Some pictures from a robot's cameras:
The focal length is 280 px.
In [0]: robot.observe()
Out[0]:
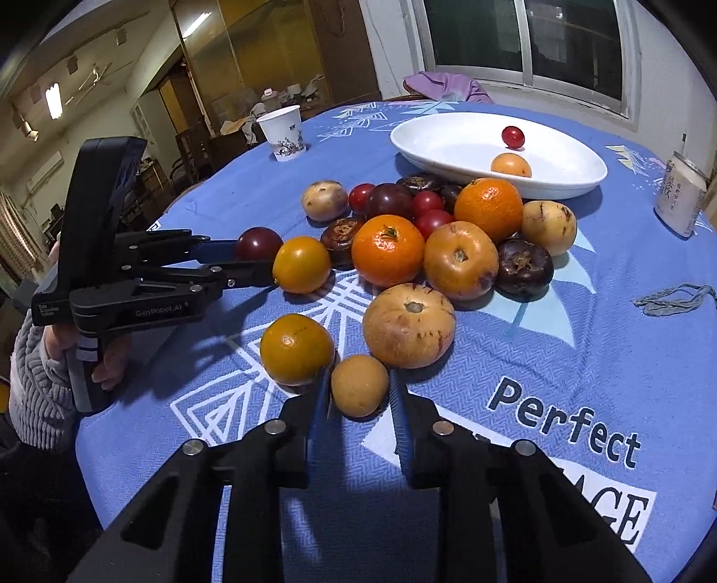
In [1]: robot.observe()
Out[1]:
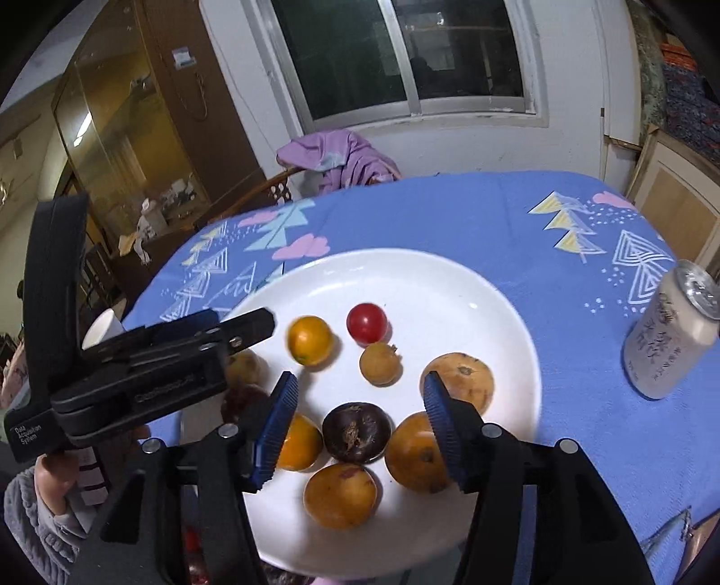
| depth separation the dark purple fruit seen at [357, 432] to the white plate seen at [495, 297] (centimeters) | 3.5 |
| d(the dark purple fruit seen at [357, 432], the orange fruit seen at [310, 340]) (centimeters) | 7.3 |
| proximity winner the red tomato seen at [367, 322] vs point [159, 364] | point [159, 364] |
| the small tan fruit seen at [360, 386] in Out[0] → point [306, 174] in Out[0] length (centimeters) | 30.6 |
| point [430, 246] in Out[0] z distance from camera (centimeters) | 14.8 |
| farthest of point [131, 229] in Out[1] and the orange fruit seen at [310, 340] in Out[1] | point [131, 229] in Out[1] |
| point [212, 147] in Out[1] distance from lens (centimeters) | 92.2 |
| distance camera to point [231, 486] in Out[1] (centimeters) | 5.2 |
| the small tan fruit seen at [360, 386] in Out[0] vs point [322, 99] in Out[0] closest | small tan fruit seen at [360, 386] in Out[0] |
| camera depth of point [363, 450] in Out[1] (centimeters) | 14.0 |
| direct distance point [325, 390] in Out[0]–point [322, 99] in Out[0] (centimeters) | 144.3 |
